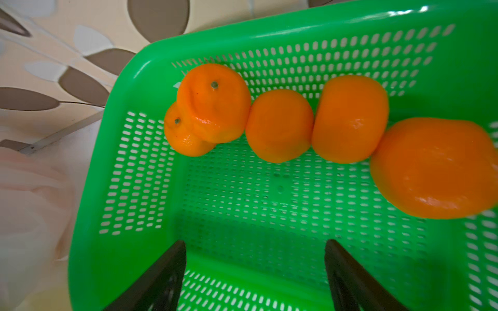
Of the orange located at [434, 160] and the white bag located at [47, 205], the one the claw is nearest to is the orange.
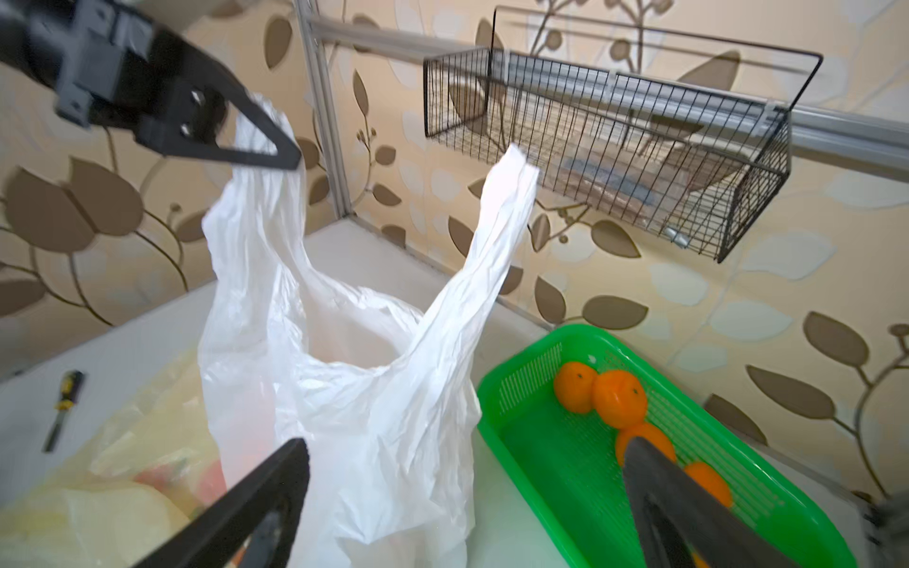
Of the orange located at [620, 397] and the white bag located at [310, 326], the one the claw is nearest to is the white bag.
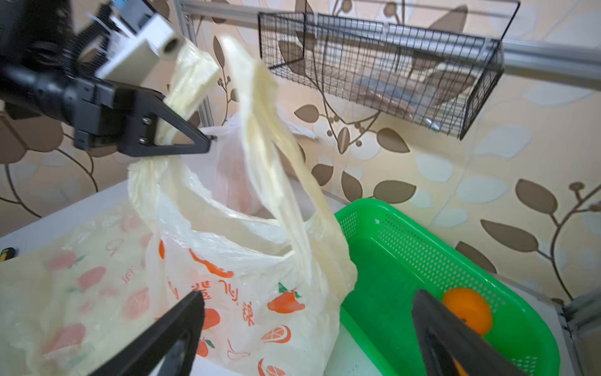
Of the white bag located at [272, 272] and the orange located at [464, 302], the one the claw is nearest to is the white bag.
